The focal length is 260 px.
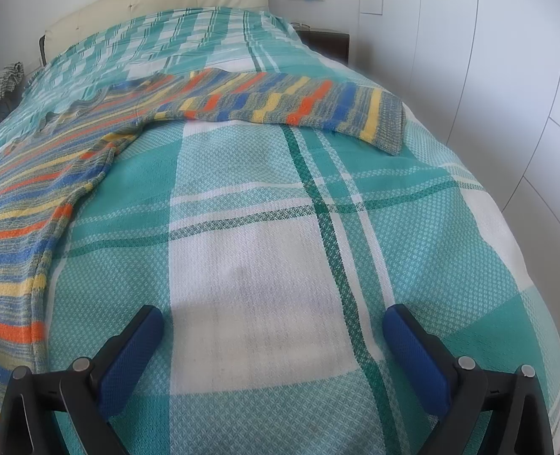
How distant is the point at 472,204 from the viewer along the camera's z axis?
0.128 m

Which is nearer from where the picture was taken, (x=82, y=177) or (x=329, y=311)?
(x=329, y=311)

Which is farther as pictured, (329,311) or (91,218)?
(91,218)

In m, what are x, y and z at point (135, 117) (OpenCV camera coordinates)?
(-0.141, -0.109, 0.211)

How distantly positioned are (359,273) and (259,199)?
0.061 metres

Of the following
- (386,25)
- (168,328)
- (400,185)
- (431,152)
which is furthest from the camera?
(386,25)

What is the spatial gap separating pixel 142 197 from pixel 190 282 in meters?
0.071

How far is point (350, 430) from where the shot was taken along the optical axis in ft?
0.203

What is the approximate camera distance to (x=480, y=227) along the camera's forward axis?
116mm

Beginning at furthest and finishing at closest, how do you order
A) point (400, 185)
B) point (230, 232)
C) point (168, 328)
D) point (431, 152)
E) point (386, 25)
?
1. point (386, 25)
2. point (431, 152)
3. point (400, 185)
4. point (230, 232)
5. point (168, 328)

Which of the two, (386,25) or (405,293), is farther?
(386,25)

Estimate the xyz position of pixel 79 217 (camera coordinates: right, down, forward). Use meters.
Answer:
(-0.127, -0.007, 0.129)

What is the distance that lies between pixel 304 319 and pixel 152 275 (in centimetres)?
6.7

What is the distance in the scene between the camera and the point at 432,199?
0.422 feet

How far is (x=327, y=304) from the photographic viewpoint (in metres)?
0.093

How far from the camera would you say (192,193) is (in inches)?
5.39

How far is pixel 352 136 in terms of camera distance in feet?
0.573

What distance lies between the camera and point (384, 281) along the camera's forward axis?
0.098 metres

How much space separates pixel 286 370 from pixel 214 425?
3.1cm

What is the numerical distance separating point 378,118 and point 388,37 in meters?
1.427

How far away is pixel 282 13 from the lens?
4.213 ft

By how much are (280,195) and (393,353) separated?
9.1 cm

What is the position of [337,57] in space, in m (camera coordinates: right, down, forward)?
(0.342, -0.994, 1.259)
